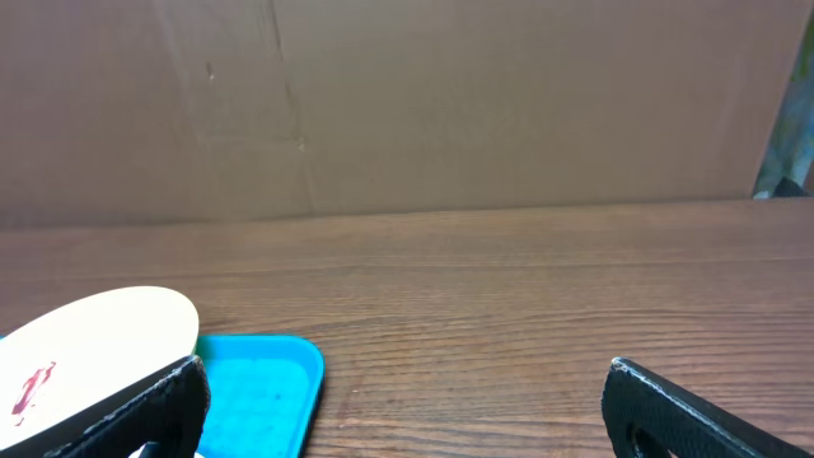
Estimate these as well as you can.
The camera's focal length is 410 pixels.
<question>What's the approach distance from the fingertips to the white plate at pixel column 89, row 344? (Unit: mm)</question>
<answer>221 millimetres</answer>
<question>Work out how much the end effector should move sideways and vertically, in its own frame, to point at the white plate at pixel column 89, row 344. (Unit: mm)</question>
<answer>287 millimetres left / 180 millimetres down</answer>
